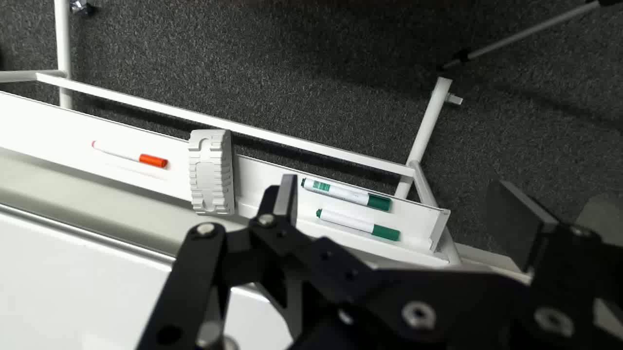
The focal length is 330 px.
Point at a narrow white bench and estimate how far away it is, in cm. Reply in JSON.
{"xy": [44, 128], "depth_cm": 60.9}
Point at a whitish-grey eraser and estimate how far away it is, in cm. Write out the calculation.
Position in the image: (209, 173)
Endpoints: (210, 129), (213, 213)
Size in pixels = √((213 - 210)² + (213 - 129)²) = 84 px
Real size ≈ 12.8 cm
Distance from the camera = focal length × real size / size in pixels = 330 × 12.8 / 84 = 50.3 cm
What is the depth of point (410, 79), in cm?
108.8
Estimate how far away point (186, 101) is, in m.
1.25
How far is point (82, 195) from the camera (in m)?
1.00
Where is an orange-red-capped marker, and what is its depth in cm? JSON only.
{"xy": [133, 155], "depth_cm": 57.8}
